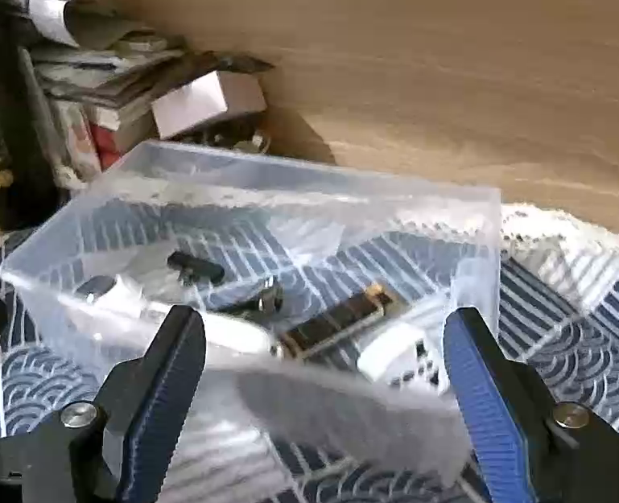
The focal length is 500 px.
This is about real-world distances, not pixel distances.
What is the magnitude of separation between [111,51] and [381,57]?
8.97 inches

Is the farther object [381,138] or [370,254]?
[381,138]

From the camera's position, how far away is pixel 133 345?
23.1 centimetres

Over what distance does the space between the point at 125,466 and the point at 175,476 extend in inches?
7.03

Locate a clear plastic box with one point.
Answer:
(303, 179)

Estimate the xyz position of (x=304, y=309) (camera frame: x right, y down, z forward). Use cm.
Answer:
(-0.3, 3.7, 31.8)

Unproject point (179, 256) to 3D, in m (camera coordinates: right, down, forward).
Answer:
(-0.094, 0.004, 0.352)

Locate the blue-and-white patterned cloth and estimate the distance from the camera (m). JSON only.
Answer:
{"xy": [617, 332], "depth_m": 0.281}

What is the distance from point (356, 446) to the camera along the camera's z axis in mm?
226

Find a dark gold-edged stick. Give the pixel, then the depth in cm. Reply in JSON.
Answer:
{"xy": [344, 320], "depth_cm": 29.4}

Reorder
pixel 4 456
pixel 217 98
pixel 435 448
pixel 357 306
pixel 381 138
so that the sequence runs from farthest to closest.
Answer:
1. pixel 381 138
2. pixel 217 98
3. pixel 357 306
4. pixel 435 448
5. pixel 4 456

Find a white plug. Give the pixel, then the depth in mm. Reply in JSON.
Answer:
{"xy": [404, 356], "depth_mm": 235}

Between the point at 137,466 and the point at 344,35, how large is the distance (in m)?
0.36

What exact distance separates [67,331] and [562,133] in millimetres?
370

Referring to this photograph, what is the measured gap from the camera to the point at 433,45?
0.35 m

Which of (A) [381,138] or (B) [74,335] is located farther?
(A) [381,138]

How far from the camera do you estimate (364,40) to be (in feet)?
1.20

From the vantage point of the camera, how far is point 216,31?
408mm

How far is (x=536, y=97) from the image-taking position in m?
0.34

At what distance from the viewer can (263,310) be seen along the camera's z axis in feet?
1.01

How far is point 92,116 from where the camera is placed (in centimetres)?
38.1
